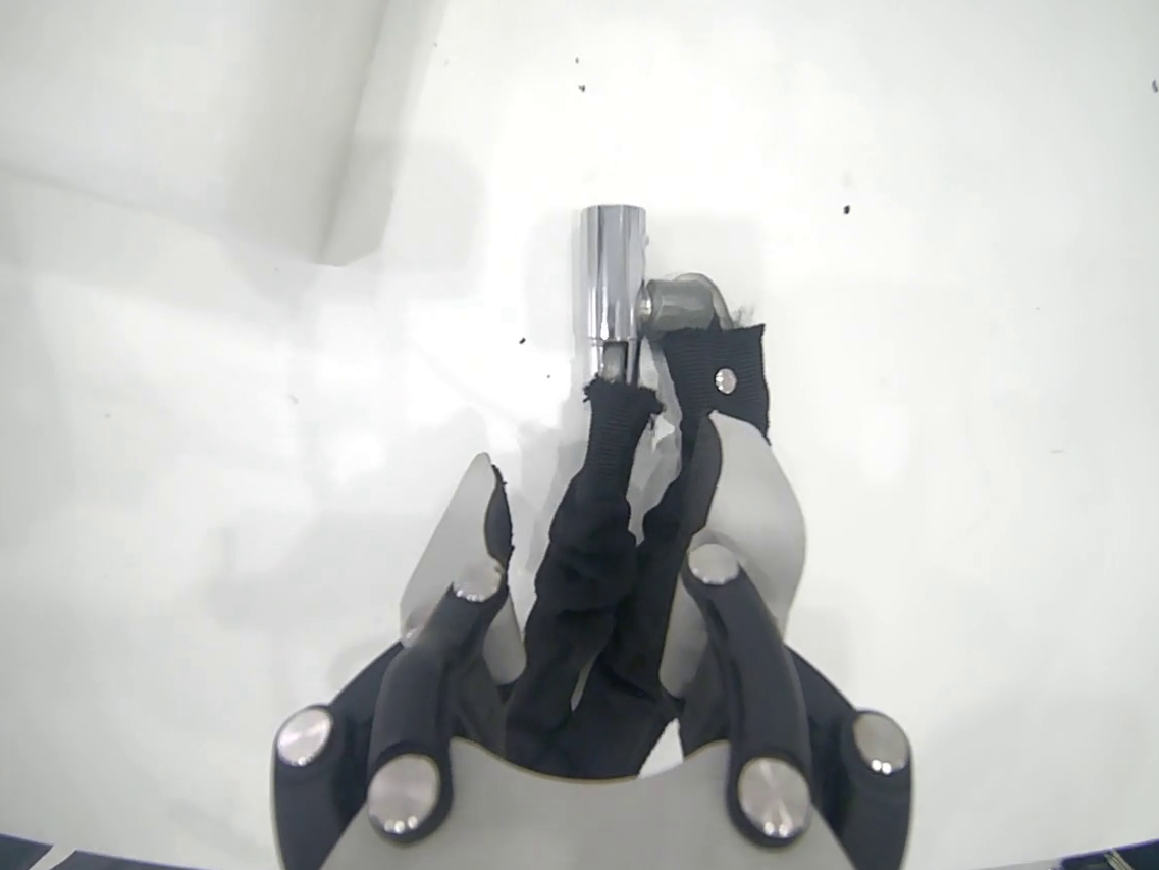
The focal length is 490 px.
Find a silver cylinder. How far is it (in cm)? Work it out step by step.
Location: (614, 234)
Edges: (584, 292), (645, 294)
Span in pixels = sqrt((645 - 584)**2 + (294 - 292)**2) = 61 px
True span ~ 1.7 cm
Distance = focal length * true span / span in pixels = 490 * 1.7 / 61 = 13.7 cm
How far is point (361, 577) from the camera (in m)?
0.16
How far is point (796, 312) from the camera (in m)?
0.15
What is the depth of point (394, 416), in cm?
14.8
